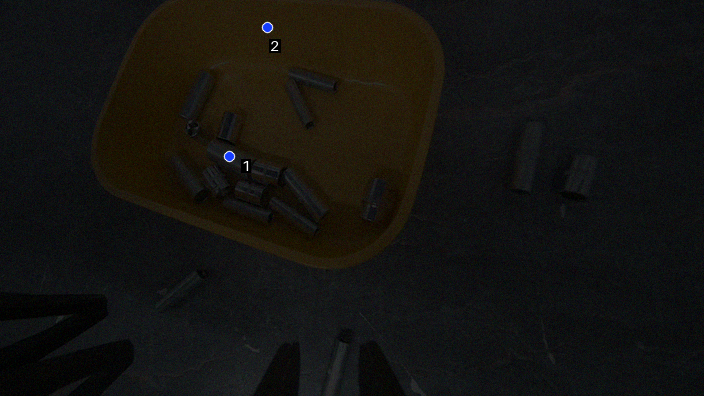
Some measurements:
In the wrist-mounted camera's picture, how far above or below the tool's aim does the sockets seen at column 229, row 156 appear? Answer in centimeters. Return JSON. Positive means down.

{"down_cm": -1.6}

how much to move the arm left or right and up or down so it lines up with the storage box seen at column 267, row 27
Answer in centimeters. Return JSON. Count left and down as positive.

{"left_cm": 5.2, "down_cm": -10.8}

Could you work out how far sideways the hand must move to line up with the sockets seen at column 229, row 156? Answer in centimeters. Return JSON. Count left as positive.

{"left_cm": 8.6}

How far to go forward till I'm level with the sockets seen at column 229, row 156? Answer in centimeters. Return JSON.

{"estimate_cm": 16.0}

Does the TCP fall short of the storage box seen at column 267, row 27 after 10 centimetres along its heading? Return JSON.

{"estimate": true}

